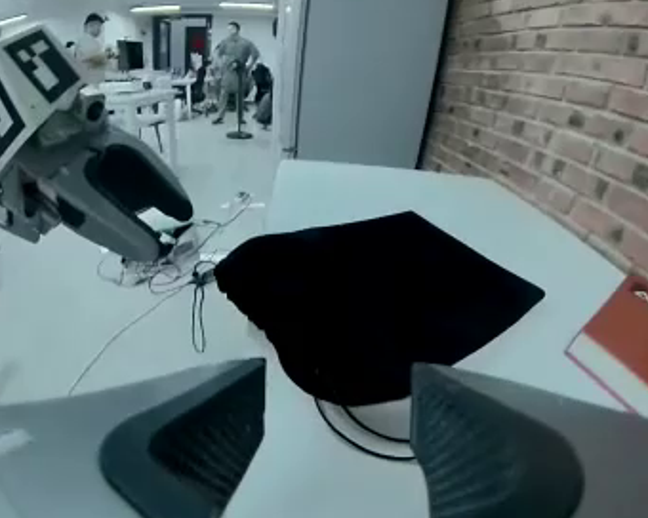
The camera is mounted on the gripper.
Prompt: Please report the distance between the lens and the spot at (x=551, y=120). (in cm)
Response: 49.8cm.

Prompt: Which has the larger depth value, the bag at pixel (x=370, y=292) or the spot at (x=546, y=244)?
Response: The spot at (x=546, y=244).

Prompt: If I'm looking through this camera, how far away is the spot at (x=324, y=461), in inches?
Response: 6.3in.

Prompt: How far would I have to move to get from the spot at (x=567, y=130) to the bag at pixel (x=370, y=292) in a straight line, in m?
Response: 0.593m.

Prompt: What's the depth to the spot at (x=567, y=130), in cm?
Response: 46.2cm.

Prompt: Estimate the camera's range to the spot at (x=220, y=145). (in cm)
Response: 333.4cm.

